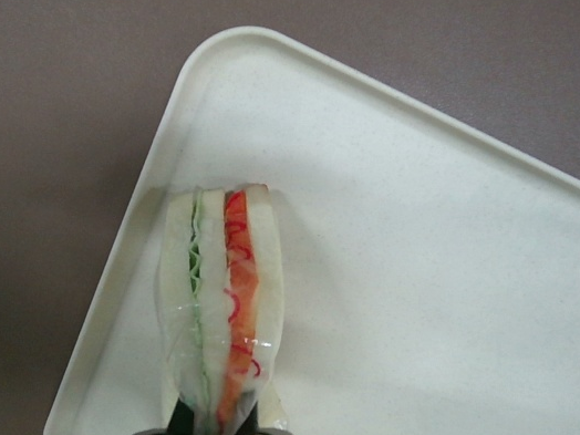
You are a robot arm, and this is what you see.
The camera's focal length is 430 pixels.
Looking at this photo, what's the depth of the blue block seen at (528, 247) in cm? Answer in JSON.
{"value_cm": null}
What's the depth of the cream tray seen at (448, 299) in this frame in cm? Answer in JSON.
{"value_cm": 21.7}
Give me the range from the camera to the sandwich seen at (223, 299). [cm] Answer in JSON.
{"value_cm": 14.9}
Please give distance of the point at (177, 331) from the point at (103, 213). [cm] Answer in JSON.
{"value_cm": 10.4}
